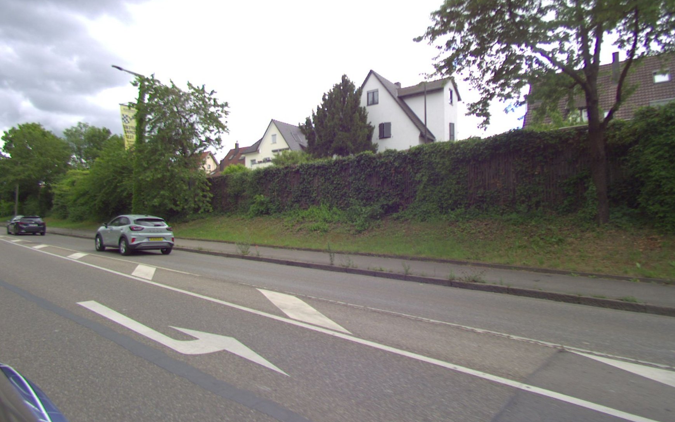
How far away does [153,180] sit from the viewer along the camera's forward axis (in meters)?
24.1

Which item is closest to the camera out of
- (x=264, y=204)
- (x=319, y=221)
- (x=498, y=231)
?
(x=498, y=231)

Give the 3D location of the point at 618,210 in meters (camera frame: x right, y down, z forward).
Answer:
(8.33, -0.01, 11.41)

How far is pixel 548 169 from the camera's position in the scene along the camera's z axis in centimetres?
1355

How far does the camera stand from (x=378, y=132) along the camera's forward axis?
33.0 m

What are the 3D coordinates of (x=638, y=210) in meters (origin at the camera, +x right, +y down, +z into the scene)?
(8.47, -0.01, 10.80)

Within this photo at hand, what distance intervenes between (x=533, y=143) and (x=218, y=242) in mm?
14932

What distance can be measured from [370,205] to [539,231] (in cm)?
803

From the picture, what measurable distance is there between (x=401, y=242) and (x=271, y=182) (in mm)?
11380

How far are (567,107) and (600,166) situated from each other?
3.01 meters

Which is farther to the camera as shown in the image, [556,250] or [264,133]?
[264,133]

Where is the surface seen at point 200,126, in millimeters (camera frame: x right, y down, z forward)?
(-8660, -5225, 24604)

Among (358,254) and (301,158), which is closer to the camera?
(358,254)

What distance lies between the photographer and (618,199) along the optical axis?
1218cm

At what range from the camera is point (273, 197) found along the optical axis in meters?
23.3

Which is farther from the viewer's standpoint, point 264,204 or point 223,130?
point 223,130

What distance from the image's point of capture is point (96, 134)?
62256mm

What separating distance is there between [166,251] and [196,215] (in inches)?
605

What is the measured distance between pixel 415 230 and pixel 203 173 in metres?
15.5

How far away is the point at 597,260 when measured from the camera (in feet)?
33.5

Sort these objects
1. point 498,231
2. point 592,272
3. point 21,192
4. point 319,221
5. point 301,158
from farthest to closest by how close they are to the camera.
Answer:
point 21,192, point 301,158, point 319,221, point 498,231, point 592,272

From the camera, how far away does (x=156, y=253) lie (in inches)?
544

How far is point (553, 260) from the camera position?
1065cm
